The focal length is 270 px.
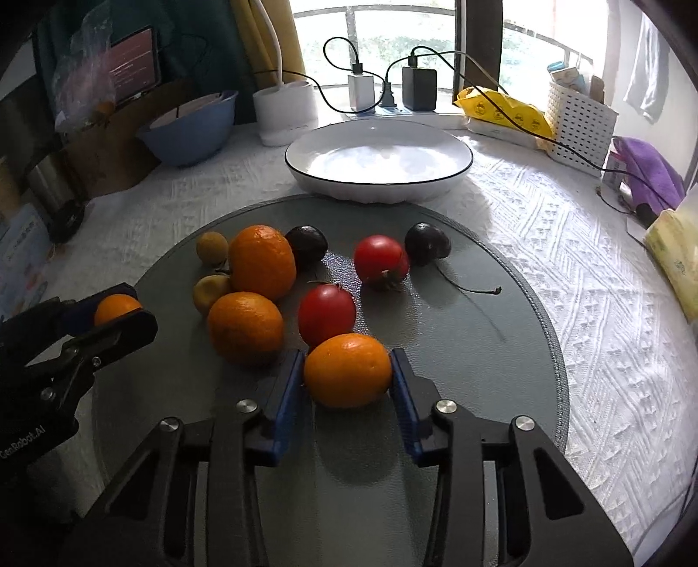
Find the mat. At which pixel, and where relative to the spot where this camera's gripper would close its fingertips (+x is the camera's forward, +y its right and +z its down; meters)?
[501, 371], offset (-0.012, 0.080, 0.008)

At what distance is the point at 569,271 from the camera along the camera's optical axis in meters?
0.152

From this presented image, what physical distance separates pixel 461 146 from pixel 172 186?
1.137 feet

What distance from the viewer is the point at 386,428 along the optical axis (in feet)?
0.357

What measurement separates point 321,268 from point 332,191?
6.2 centimetres

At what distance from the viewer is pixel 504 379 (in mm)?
114

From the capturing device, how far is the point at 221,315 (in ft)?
0.376

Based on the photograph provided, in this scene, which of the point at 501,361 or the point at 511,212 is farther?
the point at 511,212

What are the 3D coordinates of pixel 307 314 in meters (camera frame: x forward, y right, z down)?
(0.124, -0.017, 0.013)

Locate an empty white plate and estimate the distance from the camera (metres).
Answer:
[378, 161], 0.250 metres

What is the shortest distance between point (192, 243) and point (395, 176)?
0.618 feet

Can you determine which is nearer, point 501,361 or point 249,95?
point 501,361

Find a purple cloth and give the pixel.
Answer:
(650,174)

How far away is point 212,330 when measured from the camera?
0.117m

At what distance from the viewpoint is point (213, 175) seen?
0.284 metres

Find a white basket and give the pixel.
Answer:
[580,119]

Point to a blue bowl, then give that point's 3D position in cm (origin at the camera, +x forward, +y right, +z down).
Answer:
(188,130), at (25.8, -19.9, -19.6)

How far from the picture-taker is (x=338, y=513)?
0.085 meters

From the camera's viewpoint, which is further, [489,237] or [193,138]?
[193,138]

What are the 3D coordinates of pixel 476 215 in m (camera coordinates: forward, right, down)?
(0.197, 0.108, -0.057)

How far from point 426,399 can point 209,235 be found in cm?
16.9

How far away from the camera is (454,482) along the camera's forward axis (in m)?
0.047

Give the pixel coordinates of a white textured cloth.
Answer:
(588, 284)
